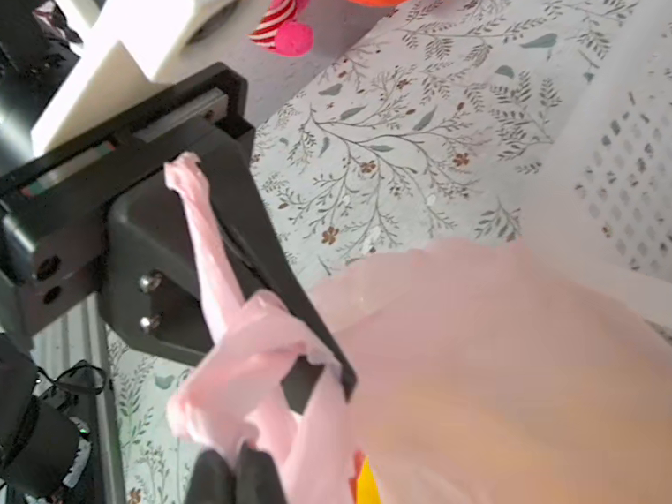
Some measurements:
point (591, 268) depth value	290 millimetres
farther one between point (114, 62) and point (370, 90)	point (370, 90)
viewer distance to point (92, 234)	156 millimetres
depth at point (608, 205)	341 millimetres
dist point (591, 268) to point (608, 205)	66 millimetres
